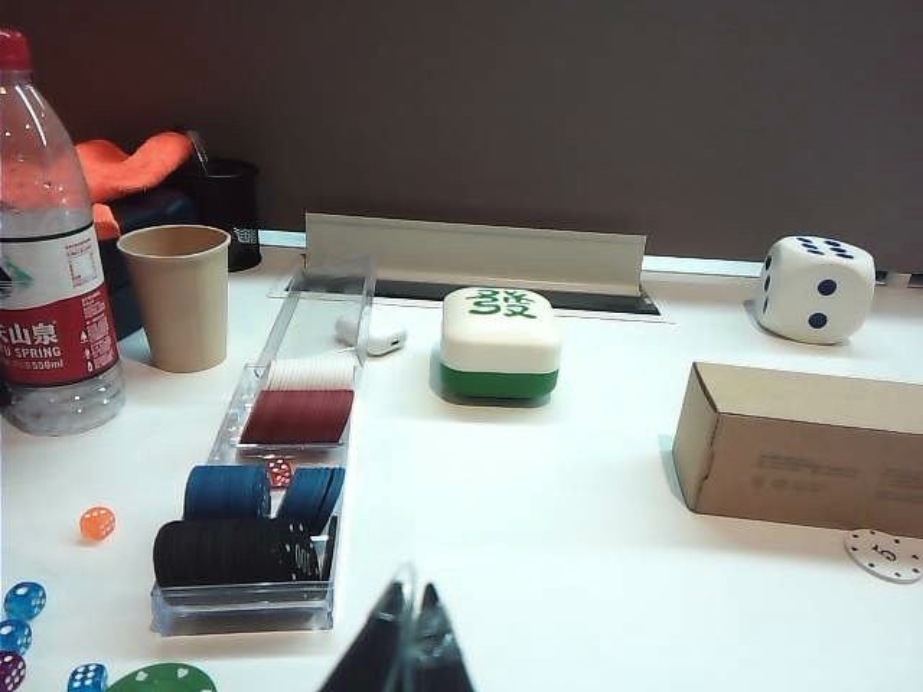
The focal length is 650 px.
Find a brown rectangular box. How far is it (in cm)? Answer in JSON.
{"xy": [773, 446], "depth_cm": 35.7}
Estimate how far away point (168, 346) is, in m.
0.476
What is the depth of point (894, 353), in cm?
60.1
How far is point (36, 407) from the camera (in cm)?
39.4
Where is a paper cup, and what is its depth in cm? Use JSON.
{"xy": [178, 263], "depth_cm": 44.2}
